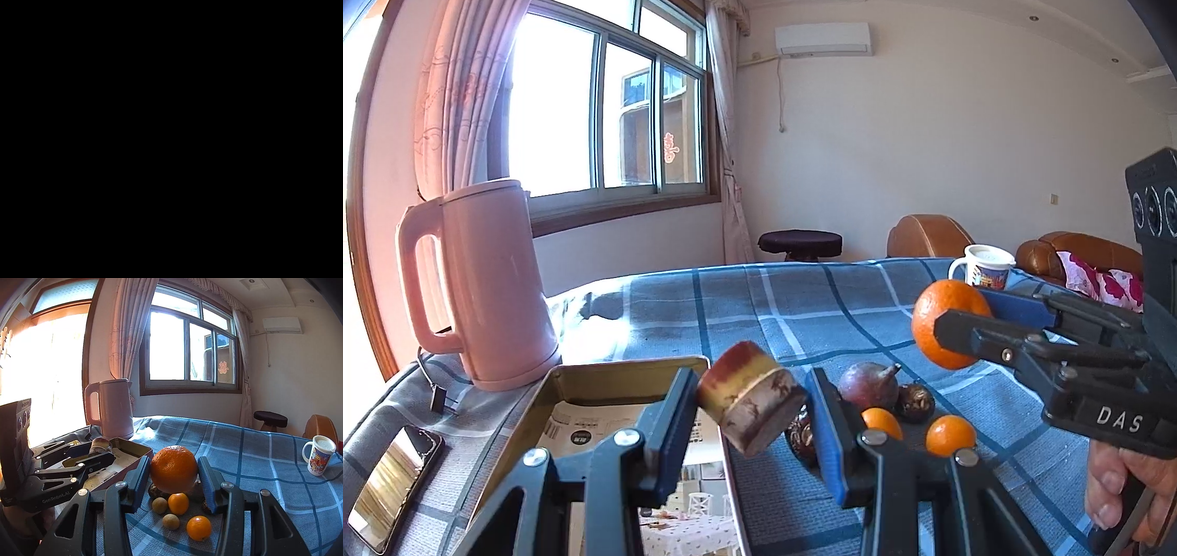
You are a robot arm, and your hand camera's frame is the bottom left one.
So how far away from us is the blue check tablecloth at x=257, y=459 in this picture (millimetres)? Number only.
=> 319
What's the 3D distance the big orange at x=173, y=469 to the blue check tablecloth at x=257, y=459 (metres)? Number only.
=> 0.333
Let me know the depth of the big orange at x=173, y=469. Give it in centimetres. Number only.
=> 10.3
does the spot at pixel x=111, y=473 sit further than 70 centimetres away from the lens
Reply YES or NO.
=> NO.
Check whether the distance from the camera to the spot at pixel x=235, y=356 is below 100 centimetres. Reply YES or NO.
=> NO.
